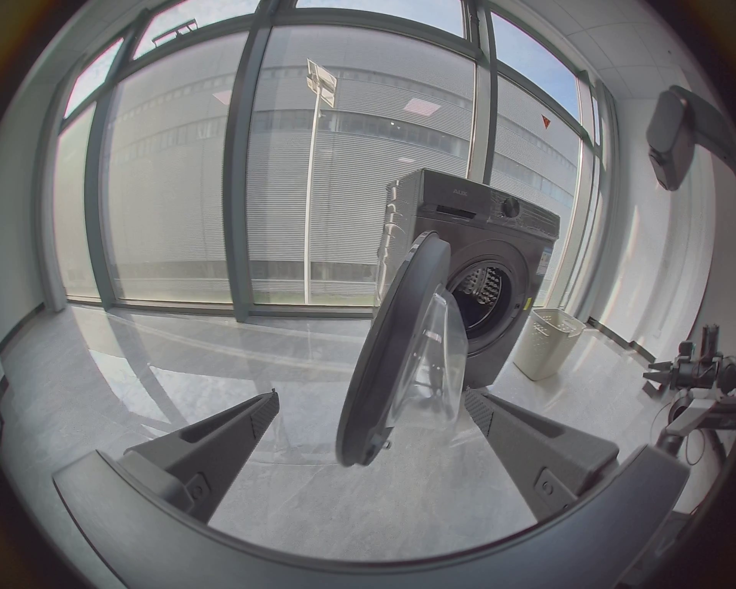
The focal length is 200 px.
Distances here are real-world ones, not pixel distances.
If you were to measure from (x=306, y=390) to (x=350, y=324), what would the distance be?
1.908ft

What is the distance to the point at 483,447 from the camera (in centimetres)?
57.1

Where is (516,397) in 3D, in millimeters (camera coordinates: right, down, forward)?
(751, 520, 788)

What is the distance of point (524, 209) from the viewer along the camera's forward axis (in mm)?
488

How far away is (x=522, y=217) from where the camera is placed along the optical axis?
0.493 m

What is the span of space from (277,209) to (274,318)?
0.694 meters

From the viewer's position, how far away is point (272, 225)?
1098 millimetres

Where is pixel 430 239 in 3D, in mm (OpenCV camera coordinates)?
(80, -71, 244)

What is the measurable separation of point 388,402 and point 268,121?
140.5 cm

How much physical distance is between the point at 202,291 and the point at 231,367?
73.0 cm

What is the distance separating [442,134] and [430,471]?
169.8cm

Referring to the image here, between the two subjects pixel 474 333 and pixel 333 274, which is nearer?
pixel 474 333

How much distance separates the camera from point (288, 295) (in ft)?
4.278

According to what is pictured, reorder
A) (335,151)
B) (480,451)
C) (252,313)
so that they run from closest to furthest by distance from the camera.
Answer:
(480,451) < (335,151) < (252,313)

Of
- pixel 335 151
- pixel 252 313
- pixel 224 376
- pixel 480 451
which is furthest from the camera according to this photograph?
pixel 252 313

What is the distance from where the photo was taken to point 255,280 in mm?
1221

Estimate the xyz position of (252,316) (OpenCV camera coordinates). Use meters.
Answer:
(-0.786, 0.151, 1.236)

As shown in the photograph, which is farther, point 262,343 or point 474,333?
point 262,343

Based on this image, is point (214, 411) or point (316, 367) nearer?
point (214, 411)

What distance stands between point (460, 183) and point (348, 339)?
3.157 feet

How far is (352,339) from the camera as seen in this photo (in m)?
1.148

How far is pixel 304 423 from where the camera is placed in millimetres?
634

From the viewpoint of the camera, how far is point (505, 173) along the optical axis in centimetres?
109.9
